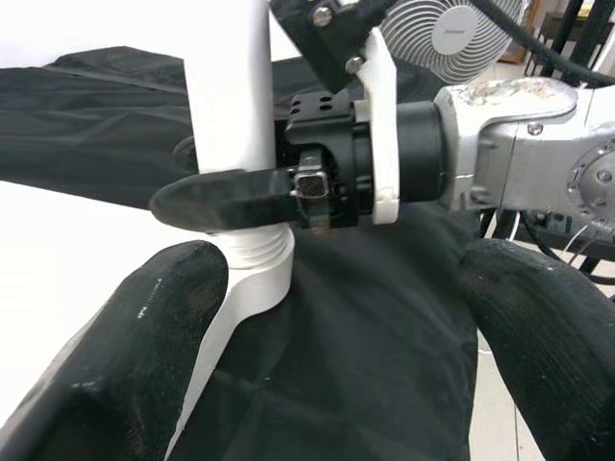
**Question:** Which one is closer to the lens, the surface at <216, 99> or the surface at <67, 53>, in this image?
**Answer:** Pretty sure it's the surface at <216, 99>.

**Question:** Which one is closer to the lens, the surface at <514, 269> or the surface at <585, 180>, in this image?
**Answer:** Pretty sure it's the surface at <514, 269>.

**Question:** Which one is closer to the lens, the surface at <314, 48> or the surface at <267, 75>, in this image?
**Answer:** Pretty sure it's the surface at <314, 48>.

